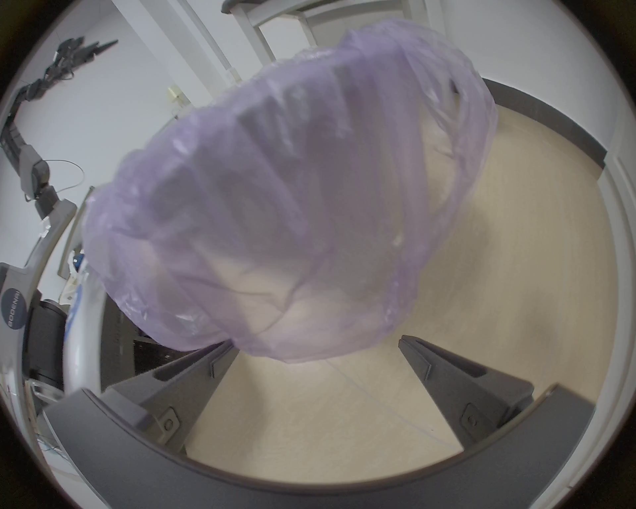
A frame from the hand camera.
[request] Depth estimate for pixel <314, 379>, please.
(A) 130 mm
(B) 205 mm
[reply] B
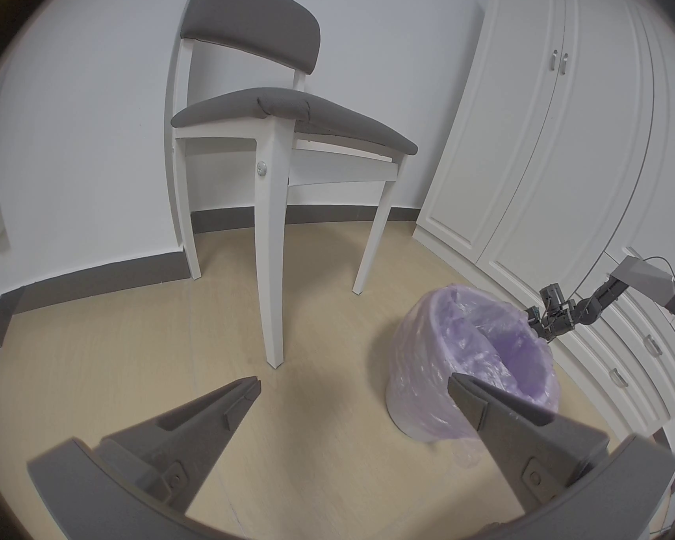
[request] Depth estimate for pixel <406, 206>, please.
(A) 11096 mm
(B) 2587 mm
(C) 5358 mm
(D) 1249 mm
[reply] D
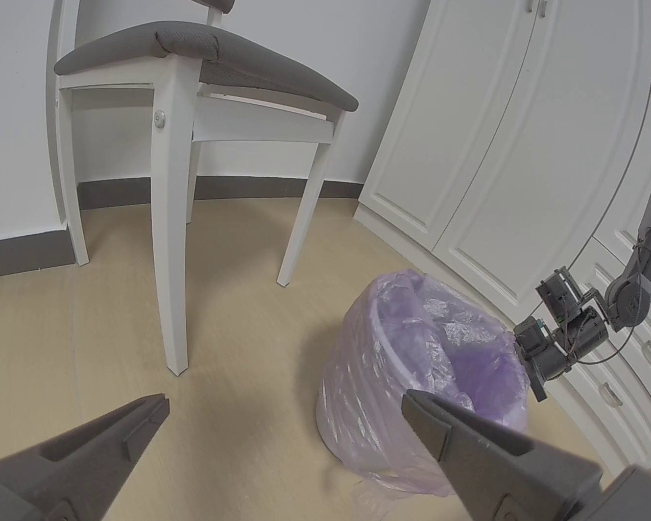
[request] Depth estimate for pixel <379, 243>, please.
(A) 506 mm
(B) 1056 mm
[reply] B
